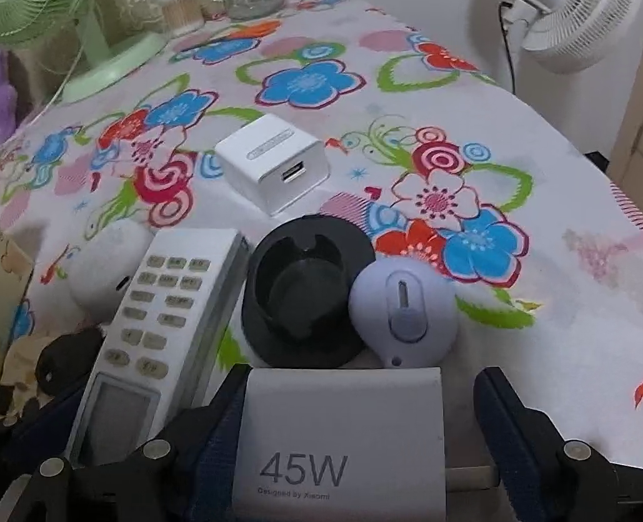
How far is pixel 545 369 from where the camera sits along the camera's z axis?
4.42 inches

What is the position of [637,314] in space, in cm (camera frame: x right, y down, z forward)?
(12.5, 2.1, 11.4)

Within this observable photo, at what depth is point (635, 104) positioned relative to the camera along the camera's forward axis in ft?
2.58

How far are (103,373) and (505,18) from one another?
691 millimetres

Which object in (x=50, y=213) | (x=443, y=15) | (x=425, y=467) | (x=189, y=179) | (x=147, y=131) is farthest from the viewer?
(x=443, y=15)

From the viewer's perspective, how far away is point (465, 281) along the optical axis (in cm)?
14.1

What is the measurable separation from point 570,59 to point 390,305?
1.951 feet

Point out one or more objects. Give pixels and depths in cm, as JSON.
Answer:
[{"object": "white fan", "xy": [577, 2], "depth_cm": 39.5}, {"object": "small white cube charger", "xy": [274, 170], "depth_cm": 17.0}, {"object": "black round holder", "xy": [308, 295], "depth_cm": 14.2}]

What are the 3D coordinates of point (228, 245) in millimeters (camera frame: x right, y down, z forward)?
(-37, -6, 151)

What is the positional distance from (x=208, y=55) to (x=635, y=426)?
456 millimetres

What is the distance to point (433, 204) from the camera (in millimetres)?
171

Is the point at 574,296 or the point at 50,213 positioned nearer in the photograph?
the point at 574,296

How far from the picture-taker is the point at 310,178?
18.7 centimetres

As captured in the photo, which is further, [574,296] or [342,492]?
[574,296]

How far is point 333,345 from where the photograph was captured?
0.13 m

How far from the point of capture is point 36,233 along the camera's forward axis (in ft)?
0.76

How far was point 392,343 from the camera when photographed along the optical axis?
122 mm

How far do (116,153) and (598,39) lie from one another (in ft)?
2.05
